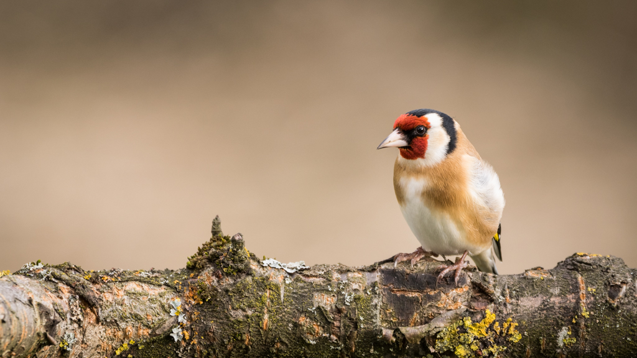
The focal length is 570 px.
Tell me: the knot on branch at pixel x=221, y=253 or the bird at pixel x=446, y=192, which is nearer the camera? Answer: knot on branch
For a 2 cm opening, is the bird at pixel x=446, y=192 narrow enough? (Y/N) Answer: N
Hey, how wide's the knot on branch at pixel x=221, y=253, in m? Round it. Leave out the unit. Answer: 0.02
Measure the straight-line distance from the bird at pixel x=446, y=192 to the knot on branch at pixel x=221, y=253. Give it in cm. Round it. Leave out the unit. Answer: 11
